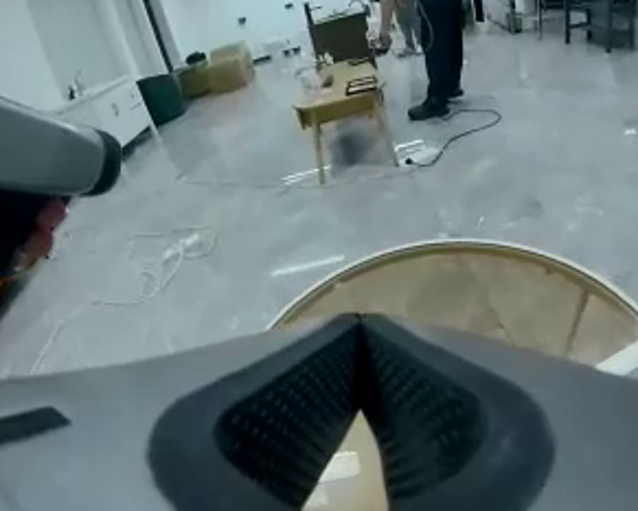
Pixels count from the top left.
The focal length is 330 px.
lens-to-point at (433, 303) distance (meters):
0.6
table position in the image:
(479, 288)
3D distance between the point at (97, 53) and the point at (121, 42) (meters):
0.4
